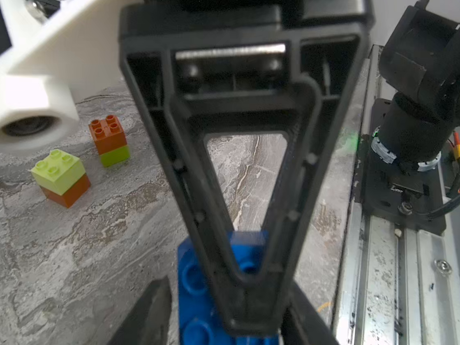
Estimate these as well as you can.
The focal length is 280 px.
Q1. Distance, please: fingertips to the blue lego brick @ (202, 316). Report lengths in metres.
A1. 0.011 m

